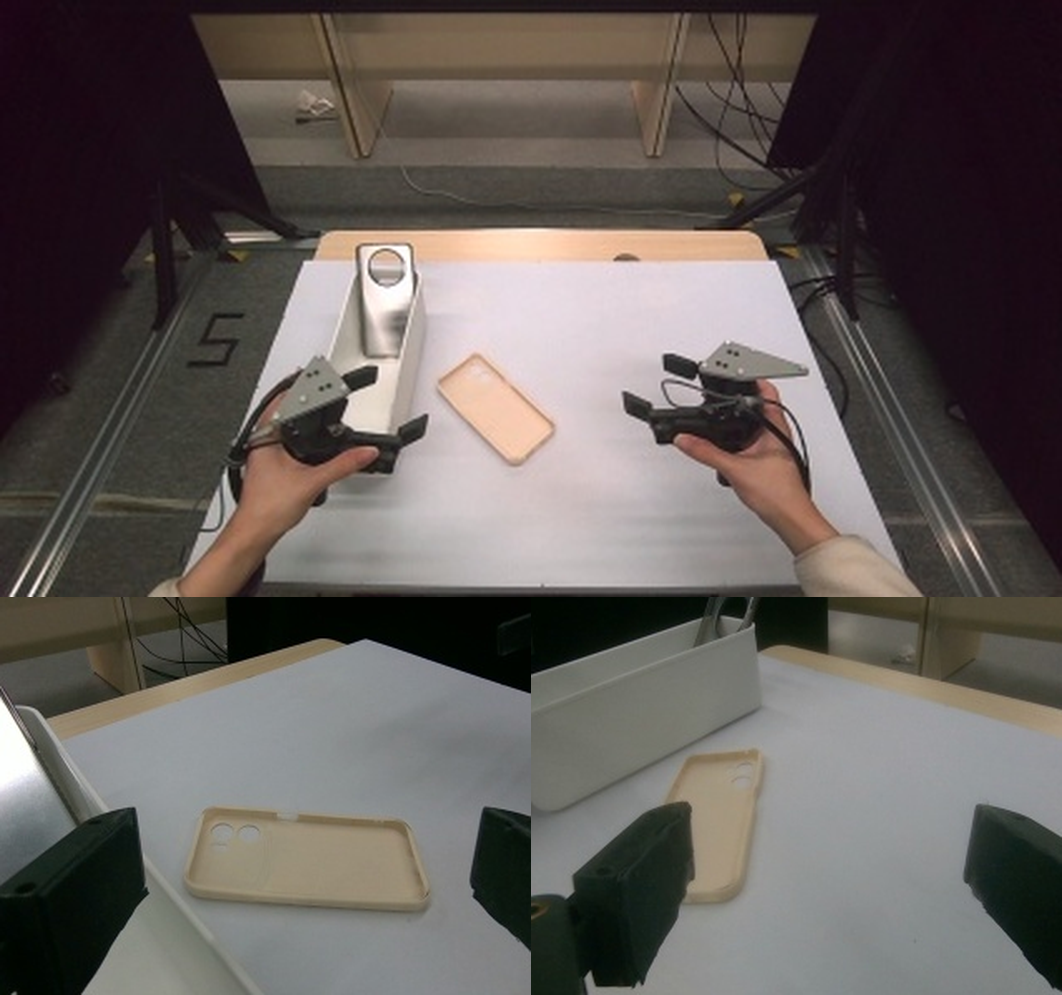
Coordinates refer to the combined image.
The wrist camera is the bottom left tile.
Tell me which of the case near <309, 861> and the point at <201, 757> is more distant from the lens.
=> the point at <201, 757>
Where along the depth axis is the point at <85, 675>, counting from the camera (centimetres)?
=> approx. 209.3 centimetres
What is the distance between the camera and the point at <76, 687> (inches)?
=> approx. 78.1 inches
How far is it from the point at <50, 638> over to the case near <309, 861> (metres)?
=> approx. 1.630 metres
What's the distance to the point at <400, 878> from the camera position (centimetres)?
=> approx. 25.7 centimetres
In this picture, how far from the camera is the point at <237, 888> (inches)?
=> approx. 9.6 inches
